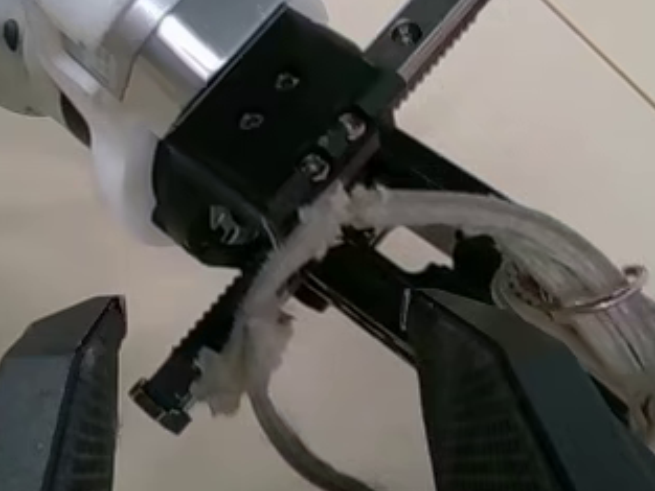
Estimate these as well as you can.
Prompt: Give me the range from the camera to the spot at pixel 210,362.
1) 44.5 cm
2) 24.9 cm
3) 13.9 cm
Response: 3) 13.9 cm

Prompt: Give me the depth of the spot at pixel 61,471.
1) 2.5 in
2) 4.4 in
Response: 1) 2.5 in

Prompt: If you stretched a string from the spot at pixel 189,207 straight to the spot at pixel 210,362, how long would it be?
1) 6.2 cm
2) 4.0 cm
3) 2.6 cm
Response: 3) 2.6 cm

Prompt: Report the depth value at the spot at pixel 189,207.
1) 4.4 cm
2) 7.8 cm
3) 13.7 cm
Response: 3) 13.7 cm

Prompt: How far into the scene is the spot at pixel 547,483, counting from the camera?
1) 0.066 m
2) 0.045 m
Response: 1) 0.066 m

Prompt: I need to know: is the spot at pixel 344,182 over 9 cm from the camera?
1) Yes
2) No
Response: 1) Yes

